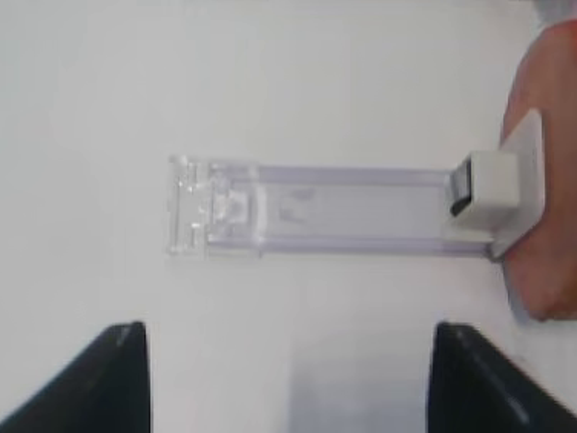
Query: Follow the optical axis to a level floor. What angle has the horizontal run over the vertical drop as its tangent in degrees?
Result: 14 deg.
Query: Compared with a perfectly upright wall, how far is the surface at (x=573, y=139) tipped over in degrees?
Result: 4 deg.
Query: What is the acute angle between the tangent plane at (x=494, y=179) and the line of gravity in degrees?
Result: 84 deg.
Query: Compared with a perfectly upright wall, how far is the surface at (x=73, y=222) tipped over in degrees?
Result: 90 deg.
